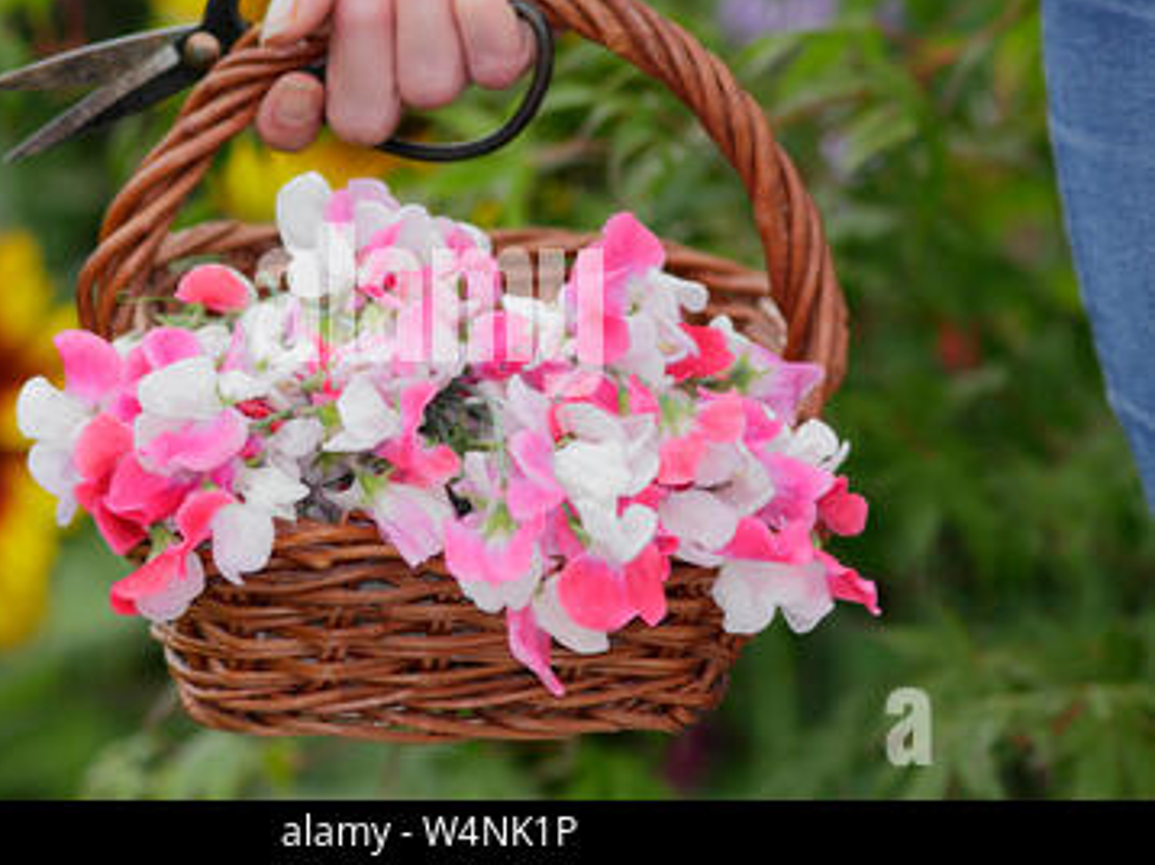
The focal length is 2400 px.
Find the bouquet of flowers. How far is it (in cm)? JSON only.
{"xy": [453, 427], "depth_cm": 73.9}
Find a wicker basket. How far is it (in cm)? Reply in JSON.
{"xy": [343, 572], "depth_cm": 71.5}
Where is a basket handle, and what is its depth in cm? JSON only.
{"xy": [575, 14], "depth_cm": 75.8}
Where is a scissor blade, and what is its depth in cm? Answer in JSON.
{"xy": [88, 62], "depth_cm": 79.8}
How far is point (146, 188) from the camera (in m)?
0.761
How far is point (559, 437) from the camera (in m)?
0.716
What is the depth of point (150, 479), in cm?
71.7
